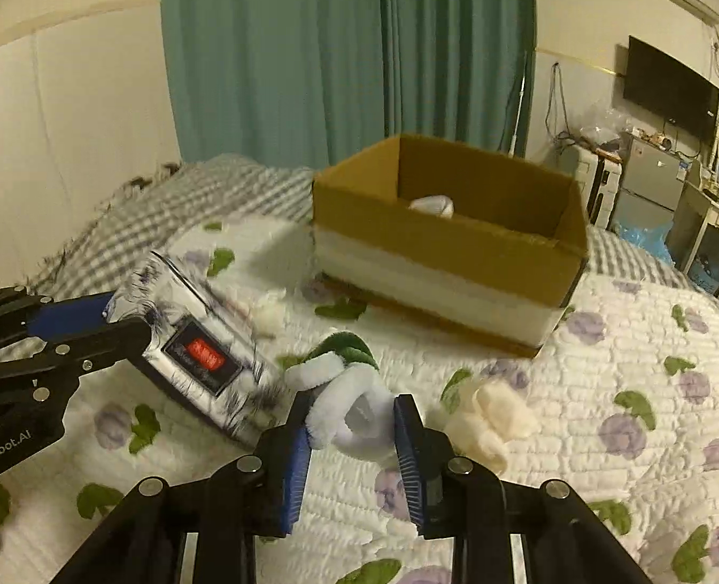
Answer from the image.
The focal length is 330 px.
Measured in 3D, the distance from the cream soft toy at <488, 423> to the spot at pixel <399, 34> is 215.7 centimetres.
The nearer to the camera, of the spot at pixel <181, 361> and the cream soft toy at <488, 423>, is the spot at pixel <181, 361>.
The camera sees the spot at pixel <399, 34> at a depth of 155.1 centimetres.
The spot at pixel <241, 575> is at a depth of 4.1 centimetres.
